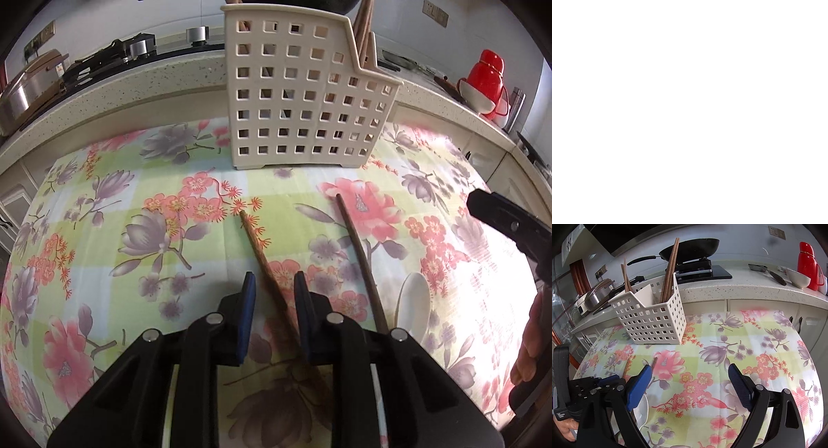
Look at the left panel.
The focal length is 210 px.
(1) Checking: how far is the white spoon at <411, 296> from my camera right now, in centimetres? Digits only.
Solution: 11
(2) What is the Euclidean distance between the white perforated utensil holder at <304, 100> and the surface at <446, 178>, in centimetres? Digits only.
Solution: 25
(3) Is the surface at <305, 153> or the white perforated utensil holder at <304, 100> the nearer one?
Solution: white perforated utensil holder at <304, 100>
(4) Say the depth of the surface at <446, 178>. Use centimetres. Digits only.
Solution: 23
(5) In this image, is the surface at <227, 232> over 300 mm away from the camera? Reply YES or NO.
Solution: NO
